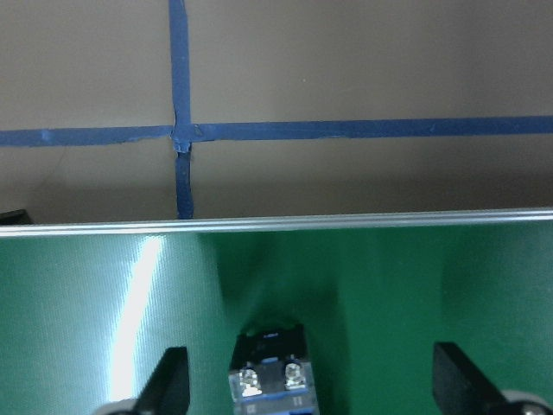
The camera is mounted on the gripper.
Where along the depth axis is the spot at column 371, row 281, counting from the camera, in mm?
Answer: 173
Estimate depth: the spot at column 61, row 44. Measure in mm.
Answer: 224
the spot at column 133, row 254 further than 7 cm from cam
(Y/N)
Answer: Y
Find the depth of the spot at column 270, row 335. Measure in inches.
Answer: 6.8
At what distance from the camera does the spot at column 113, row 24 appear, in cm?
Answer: 22.3
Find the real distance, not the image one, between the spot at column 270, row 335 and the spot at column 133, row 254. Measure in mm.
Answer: 69
